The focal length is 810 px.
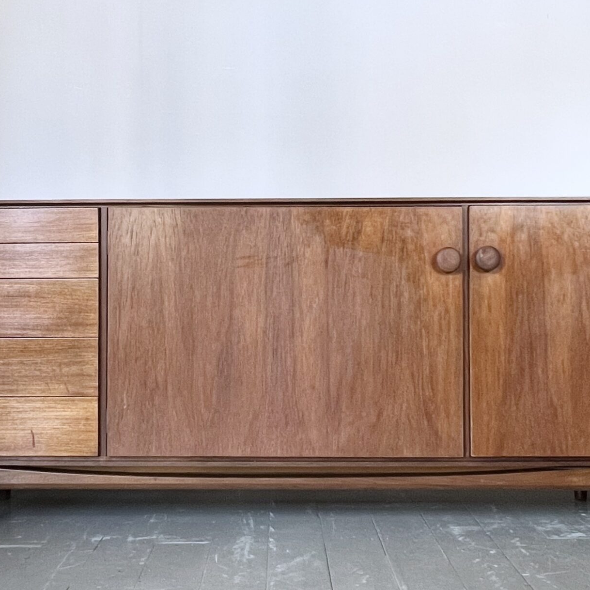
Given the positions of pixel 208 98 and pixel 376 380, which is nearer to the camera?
pixel 376 380

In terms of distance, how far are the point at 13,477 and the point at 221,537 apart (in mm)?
426

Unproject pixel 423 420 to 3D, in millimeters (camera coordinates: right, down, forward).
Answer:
(231, 225, 1463)

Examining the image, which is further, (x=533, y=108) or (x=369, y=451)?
(x=533, y=108)

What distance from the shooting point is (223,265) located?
147cm

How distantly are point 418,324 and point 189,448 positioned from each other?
1.55ft

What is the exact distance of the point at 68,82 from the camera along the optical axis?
2049 mm

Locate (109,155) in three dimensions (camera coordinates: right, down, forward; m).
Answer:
(-0.47, -0.35, 2.05)

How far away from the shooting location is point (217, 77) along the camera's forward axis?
2050 millimetres

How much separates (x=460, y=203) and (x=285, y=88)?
2.49 feet

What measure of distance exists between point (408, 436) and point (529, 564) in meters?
0.32

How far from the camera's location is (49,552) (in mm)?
1558

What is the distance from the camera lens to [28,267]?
1490 mm

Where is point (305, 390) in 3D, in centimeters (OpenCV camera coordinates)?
(2, 17, 147)

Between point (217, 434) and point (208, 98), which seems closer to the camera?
point (217, 434)

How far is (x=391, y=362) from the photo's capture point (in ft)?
4.80

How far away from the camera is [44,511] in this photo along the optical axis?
1.86 meters

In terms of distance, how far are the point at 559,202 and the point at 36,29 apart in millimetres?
1377

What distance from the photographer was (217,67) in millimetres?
2050

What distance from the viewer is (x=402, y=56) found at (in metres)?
2.05

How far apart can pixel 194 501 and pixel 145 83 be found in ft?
3.43
